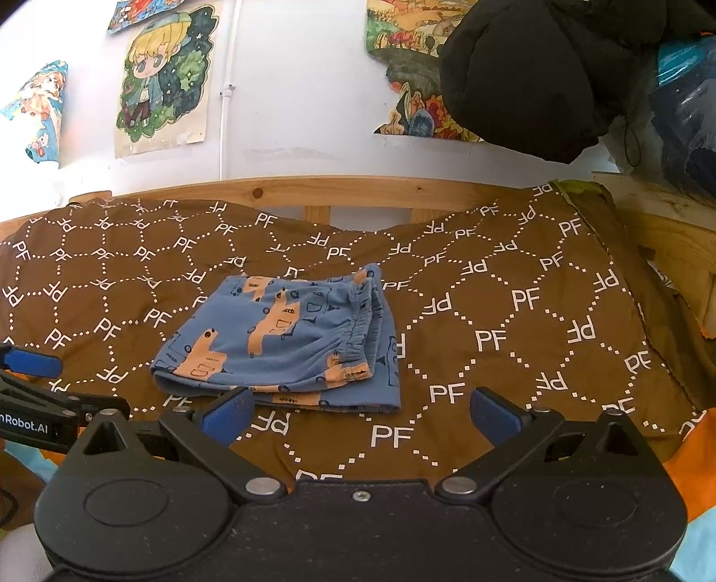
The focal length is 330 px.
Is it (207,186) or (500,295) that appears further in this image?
(207,186)

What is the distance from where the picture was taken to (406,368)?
0.321m

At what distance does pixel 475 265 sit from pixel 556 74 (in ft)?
0.904

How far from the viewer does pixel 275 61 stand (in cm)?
53.3

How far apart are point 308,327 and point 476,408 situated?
8.62 inches

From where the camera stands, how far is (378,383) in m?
0.290

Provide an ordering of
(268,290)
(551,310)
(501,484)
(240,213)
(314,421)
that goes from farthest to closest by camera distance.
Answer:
(240,213), (268,290), (551,310), (314,421), (501,484)

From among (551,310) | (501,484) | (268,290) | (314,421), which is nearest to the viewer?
(501,484)

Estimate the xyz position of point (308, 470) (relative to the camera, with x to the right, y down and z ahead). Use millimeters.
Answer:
(-39, 119, 226)

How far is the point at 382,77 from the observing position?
55.1 cm

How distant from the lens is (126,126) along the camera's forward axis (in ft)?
1.828

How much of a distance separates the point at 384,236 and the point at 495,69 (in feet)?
1.001

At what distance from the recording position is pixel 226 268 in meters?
0.483

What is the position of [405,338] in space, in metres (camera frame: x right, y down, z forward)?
(0.045, 0.030, 0.339)

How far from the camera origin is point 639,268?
1.026 ft

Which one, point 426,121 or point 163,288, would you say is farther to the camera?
point 426,121

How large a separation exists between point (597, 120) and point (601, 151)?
38.6cm

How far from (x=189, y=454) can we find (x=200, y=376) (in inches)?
9.15

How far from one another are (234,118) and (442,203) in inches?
17.85

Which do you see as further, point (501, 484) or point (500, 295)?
point (500, 295)

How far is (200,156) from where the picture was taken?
0.598 m

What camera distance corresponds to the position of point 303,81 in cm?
55.3

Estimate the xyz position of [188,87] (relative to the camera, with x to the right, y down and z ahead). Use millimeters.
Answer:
(-377, -484, 540)
